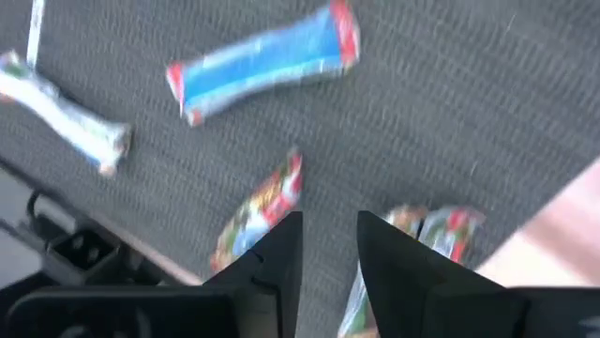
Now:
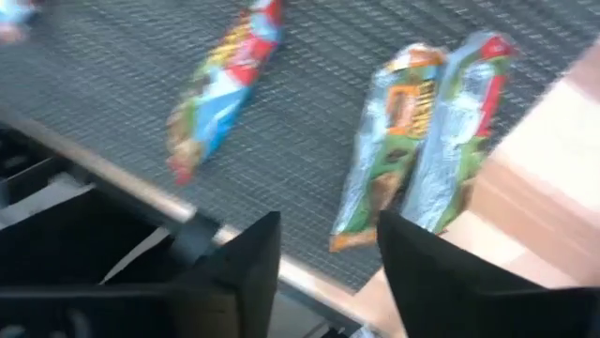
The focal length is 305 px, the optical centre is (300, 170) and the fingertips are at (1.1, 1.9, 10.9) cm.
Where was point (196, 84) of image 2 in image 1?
[239, 219]
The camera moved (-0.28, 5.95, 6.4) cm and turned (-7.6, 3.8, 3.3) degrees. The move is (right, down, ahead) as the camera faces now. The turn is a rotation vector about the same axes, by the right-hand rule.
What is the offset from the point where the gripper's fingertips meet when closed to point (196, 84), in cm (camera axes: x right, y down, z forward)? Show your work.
Same point in image 1: (239, 219)
Lens distortion: small
With the camera's turn undone = (239, 219) rotated by (7.6, -3.8, -3.3) degrees = (220, 183)
Parallax in y = 183 - 84 = 99 px
Pixels from centre = 183 - 170 = 13 px
Depth = (focal length * move down - pixels from centre * move ahead) / parallax = (305 * 5.95 - 13 * 6.4) / 99 = (1814.75 - 83.2) / 99 = 1731.55 / 99 = 17.5 cm
Right of the camera = (x - centre x) * depth / focal length = (196 - 300) * 17.5 / 305 = -6.0 cm
Down from the camera = (y - centre y) * depth / focal length = (84 - 170) * 17.5 / 305 = -4.9 cm
From the fingertips = (right, down, depth) - fingertips = (-6.0, -4.9, 17.5) - (1.1, 1.9, 10.9) = (-7.1, -6.8, 6.6) cm
If I closed now, would that point be between the fingertips? no
